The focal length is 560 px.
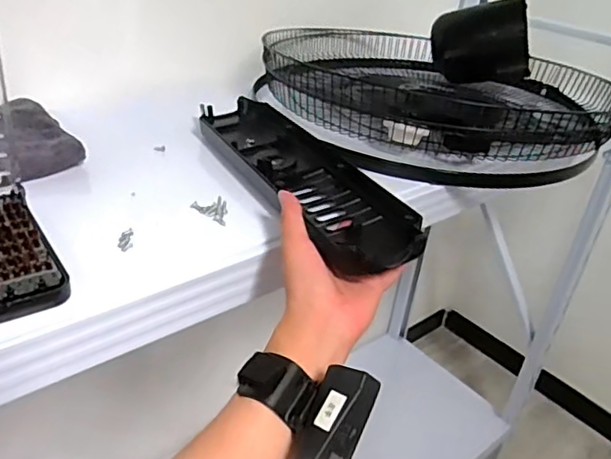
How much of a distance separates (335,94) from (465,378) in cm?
111.5

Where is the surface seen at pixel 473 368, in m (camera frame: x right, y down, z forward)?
(0.490, 0.405, 1.634)

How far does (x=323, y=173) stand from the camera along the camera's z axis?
1.961 feet

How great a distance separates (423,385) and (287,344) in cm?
108.0

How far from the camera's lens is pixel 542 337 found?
3.993 feet

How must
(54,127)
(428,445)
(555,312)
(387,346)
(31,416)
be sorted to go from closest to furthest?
(54,127) → (31,416) → (555,312) → (428,445) → (387,346)

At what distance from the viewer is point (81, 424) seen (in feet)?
3.357

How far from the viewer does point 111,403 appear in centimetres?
103.9

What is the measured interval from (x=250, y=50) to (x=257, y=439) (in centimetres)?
71.2

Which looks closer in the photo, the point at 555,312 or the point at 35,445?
the point at 35,445

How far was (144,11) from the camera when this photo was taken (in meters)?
0.801

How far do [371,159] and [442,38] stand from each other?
0.352m

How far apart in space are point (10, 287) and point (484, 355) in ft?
5.119

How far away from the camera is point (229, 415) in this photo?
1.202 ft

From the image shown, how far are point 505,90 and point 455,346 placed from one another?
1.005m

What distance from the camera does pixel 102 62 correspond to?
79.5 centimetres

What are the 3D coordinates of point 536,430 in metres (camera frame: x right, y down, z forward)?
(0.590, 0.514, 1.435)

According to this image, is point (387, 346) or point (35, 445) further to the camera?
point (387, 346)

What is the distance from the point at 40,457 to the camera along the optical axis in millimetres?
995

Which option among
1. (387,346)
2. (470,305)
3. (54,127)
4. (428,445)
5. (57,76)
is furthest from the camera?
(470,305)

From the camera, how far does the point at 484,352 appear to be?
67.64 inches

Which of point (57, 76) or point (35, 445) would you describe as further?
point (35, 445)

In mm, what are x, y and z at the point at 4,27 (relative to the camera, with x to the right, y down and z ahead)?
(-375, -252, 692)
